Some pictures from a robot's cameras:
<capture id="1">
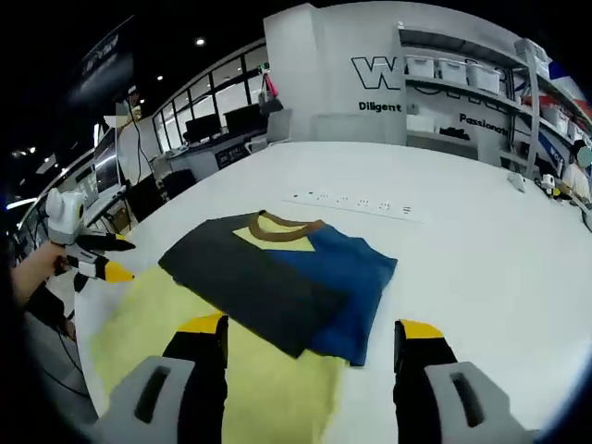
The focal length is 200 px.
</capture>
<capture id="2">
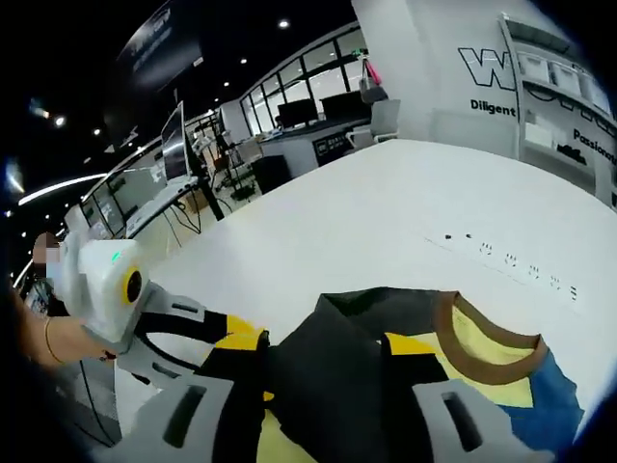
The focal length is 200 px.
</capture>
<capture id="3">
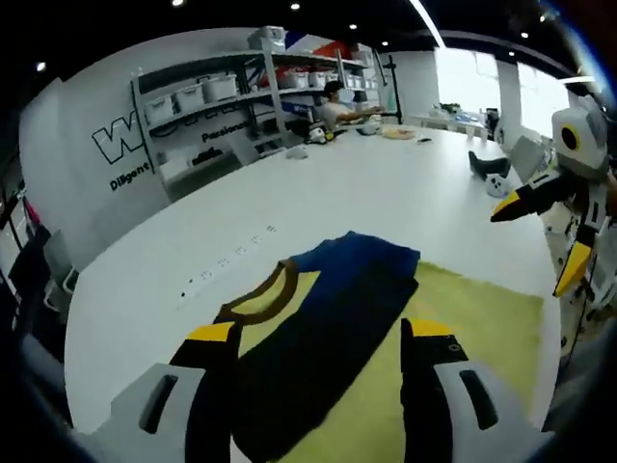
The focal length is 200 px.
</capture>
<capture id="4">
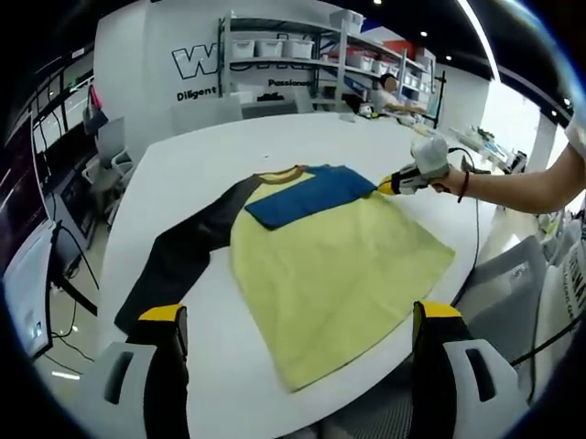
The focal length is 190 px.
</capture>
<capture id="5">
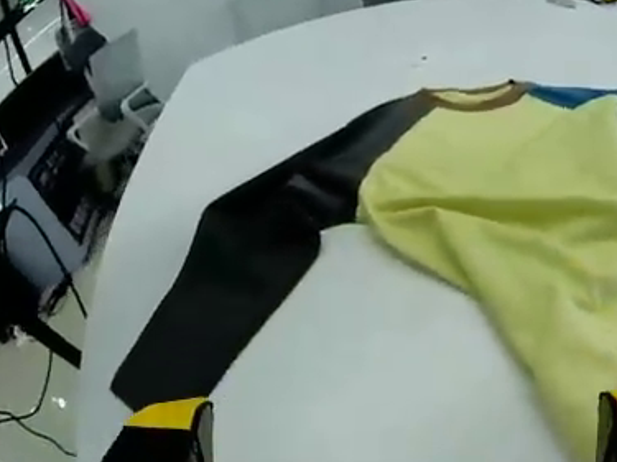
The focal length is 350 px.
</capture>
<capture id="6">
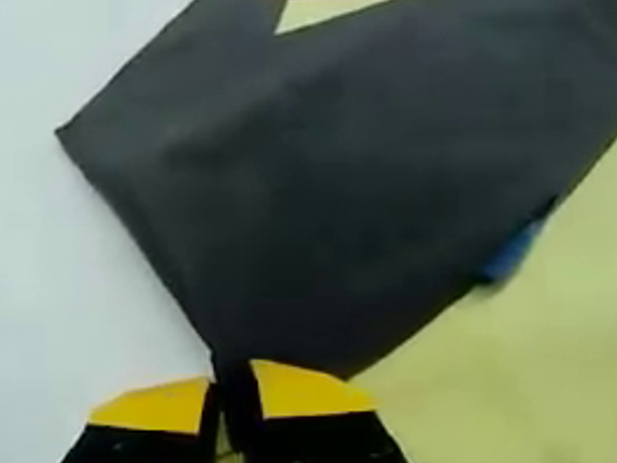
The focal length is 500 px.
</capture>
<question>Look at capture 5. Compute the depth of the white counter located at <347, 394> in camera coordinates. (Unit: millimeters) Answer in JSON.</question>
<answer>{"result_mm": 180}</answer>
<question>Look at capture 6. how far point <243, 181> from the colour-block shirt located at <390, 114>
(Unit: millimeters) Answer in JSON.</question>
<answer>{"result_mm": 55}</answer>
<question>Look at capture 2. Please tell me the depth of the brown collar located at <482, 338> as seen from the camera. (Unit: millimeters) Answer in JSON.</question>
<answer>{"result_mm": 127}</answer>
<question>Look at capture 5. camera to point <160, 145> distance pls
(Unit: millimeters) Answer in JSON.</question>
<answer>{"result_mm": 525}</answer>
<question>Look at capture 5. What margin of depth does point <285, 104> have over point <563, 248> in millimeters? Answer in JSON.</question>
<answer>{"result_mm": 286}</answer>
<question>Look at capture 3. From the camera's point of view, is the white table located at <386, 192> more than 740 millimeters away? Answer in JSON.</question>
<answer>{"result": false}</answer>
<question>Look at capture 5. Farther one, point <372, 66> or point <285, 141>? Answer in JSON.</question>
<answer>{"result": "point <372, 66>"}</answer>
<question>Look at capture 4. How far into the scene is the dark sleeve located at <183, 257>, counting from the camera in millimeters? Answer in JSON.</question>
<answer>{"result_mm": 276}</answer>
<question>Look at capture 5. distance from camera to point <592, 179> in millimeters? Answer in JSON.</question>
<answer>{"result_mm": 217}</answer>
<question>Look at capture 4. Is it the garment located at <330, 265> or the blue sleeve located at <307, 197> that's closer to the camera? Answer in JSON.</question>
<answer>{"result": "garment"}</answer>
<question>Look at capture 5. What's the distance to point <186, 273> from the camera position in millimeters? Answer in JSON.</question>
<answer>{"result_mm": 281}</answer>
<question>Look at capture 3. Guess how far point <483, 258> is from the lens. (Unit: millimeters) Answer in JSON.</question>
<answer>{"result_mm": 257}</answer>
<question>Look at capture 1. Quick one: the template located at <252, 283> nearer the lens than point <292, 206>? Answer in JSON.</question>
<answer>{"result": true}</answer>
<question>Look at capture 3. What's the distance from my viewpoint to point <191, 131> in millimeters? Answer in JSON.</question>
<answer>{"result_mm": 1951}</answer>
